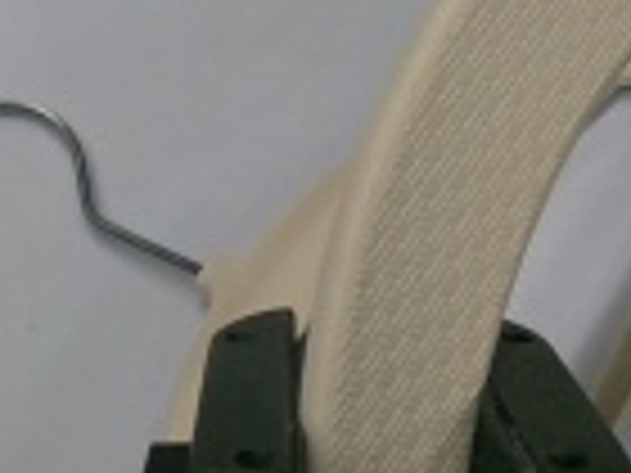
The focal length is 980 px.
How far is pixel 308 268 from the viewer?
178 mm

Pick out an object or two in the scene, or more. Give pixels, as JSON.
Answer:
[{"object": "top hanger", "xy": [443, 340]}]

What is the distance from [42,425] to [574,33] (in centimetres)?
12.3

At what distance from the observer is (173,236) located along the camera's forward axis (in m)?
0.188

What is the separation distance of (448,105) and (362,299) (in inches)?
0.64

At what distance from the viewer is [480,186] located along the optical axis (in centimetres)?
7.5

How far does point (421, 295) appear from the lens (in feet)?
0.236

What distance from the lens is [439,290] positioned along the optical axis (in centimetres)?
7.2

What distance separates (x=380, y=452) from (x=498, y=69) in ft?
0.101

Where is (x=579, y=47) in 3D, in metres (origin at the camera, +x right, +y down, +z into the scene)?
(0.021, -0.015, 0.081)

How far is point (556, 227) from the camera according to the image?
179 millimetres

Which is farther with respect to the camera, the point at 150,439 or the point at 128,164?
the point at 128,164

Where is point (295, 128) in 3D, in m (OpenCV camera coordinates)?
(-0.004, -0.021, 0.198)

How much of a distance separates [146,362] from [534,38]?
11.3cm

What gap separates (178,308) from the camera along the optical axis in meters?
0.179

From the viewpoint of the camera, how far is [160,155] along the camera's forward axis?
0.651ft

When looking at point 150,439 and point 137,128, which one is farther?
point 137,128

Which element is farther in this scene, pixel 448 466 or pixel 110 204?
pixel 110 204
